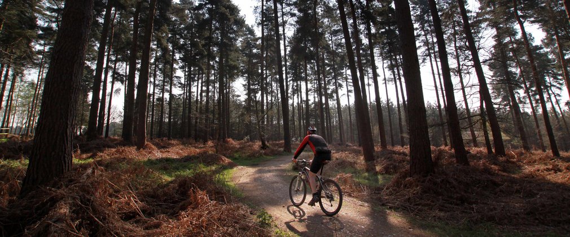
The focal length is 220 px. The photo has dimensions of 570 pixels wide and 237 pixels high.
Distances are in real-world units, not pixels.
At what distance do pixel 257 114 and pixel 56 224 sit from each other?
16242 millimetres

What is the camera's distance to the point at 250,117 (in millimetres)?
18875

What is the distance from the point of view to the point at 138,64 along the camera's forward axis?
24000 millimetres

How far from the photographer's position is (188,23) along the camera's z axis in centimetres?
2456

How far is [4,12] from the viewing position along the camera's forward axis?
28.7ft

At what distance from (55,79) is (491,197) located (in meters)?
9.62

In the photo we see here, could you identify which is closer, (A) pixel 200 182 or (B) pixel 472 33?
(A) pixel 200 182

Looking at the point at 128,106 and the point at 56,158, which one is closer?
the point at 56,158

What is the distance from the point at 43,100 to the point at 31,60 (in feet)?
17.6

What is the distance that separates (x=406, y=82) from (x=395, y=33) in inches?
528

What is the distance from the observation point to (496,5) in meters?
14.7

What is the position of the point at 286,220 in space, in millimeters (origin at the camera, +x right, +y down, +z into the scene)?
(29, 2077, 4543)

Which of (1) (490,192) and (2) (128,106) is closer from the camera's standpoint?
(1) (490,192)

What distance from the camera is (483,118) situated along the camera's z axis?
831 centimetres

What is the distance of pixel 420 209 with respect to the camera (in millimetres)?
5195

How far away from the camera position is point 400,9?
7273mm

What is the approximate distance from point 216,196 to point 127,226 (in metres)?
1.73

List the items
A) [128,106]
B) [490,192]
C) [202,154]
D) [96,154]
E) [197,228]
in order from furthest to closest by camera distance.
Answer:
[128,106] > [202,154] > [96,154] > [490,192] > [197,228]

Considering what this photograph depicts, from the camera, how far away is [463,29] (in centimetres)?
1252

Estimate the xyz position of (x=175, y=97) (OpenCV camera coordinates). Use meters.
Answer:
(-14.79, -2.77, 30.19)

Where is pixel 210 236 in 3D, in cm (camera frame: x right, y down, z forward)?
(-99, 156, 297)

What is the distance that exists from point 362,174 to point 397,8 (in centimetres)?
618

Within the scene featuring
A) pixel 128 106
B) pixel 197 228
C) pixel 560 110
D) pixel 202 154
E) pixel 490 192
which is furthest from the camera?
pixel 560 110
